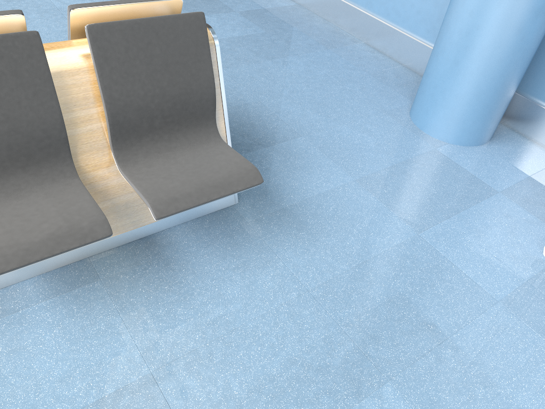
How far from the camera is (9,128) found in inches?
65.5

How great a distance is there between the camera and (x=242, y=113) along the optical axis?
123 inches

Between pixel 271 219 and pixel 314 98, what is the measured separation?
4.42 feet

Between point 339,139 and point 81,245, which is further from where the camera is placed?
point 339,139

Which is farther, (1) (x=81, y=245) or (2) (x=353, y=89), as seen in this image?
(2) (x=353, y=89)

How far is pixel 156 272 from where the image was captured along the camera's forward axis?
2042 millimetres

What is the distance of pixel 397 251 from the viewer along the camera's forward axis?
2332 millimetres

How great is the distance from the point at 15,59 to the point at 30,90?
109 millimetres

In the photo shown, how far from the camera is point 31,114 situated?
169cm

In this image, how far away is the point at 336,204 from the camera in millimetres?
2538

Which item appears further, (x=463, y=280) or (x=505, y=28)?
(x=505, y=28)

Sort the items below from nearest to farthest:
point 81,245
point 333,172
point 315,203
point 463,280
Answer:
1. point 81,245
2. point 463,280
3. point 315,203
4. point 333,172

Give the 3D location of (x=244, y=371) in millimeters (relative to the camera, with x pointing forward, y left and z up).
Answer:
(1749, 104, -620)

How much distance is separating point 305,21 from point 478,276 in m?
3.15

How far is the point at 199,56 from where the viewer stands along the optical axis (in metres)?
2.00

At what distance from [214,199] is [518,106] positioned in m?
2.55

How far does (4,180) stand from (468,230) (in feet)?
7.17

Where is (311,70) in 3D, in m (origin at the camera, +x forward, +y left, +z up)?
(3.74, -0.31, 1.06)

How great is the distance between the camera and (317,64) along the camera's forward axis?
383 centimetres

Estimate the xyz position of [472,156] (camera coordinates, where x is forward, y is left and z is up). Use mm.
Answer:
(3076, -1303, 310)

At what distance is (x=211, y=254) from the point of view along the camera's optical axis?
2.16 metres

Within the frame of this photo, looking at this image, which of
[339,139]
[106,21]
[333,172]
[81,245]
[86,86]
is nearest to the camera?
[81,245]

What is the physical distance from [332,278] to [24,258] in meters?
1.25
